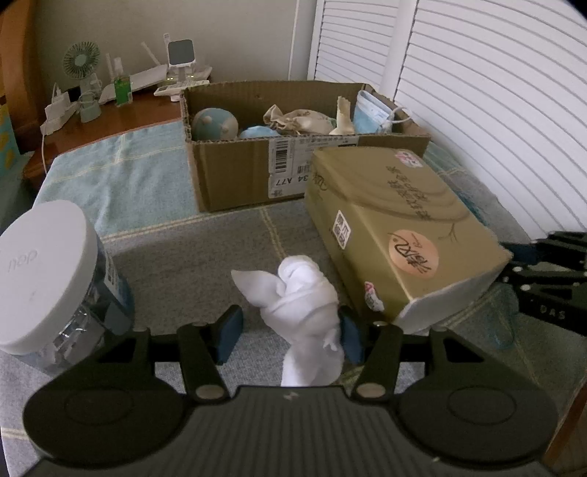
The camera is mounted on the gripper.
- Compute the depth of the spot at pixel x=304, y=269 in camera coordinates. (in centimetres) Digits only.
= 14.6
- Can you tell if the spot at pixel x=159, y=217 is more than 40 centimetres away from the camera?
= no
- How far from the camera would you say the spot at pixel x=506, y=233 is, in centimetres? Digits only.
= 24.0
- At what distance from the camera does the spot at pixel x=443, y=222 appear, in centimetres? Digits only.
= 14.9
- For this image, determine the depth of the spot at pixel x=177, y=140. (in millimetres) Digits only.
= 295
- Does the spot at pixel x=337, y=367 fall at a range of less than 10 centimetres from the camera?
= no
